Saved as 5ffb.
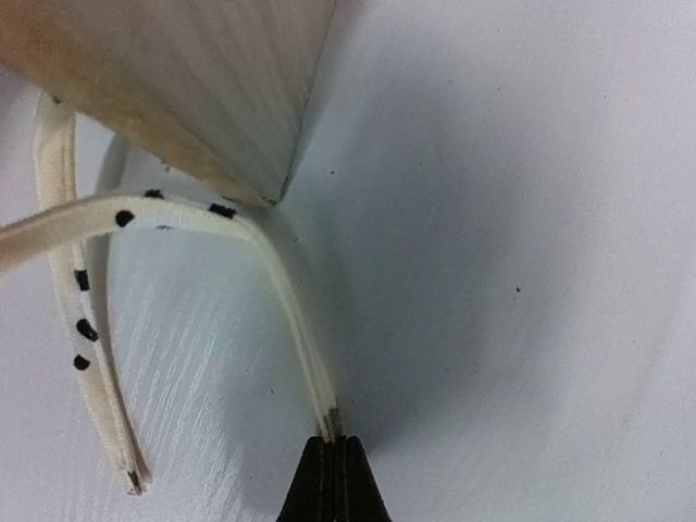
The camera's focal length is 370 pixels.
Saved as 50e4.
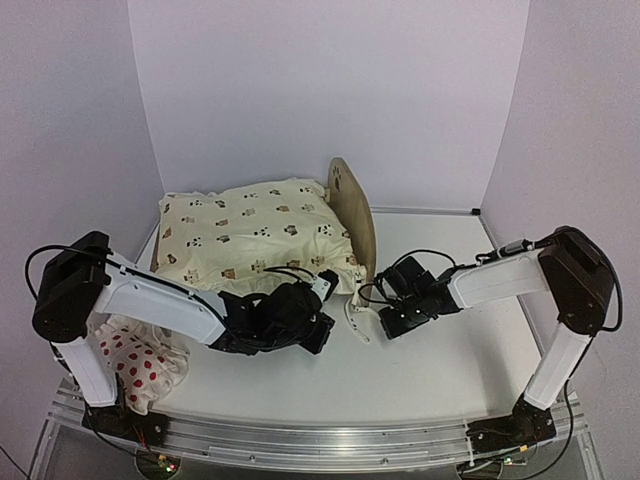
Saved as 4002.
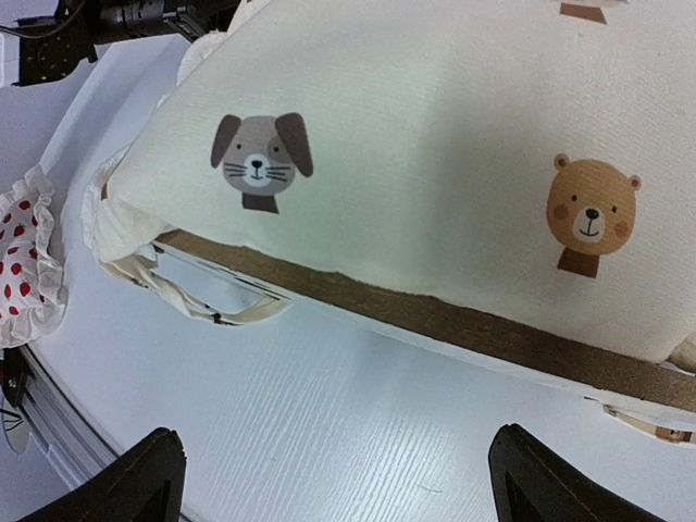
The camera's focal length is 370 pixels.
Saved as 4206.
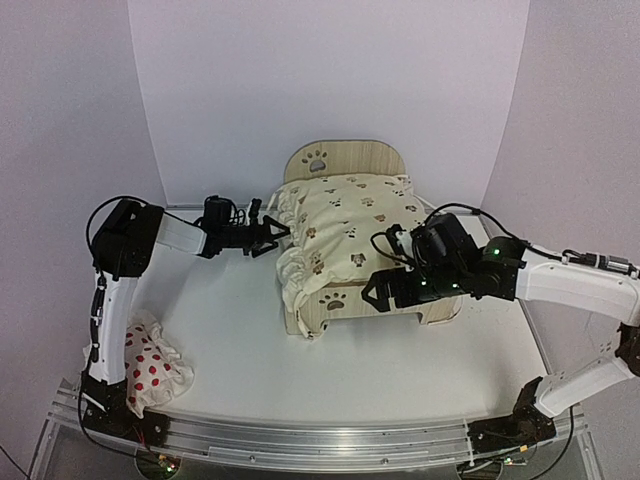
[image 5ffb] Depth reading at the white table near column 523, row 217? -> 9.7 cm
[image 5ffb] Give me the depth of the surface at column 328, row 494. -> 7.2 cm
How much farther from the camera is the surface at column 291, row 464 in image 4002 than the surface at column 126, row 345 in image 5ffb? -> 16.7 cm
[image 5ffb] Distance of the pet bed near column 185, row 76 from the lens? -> 8.9 cm
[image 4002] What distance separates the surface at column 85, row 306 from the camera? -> 36.4 cm
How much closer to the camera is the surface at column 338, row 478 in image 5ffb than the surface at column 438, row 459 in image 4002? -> 16.0 cm
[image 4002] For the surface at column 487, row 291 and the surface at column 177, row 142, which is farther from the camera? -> the surface at column 177, row 142
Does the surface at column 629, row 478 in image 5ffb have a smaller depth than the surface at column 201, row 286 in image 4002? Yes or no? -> yes
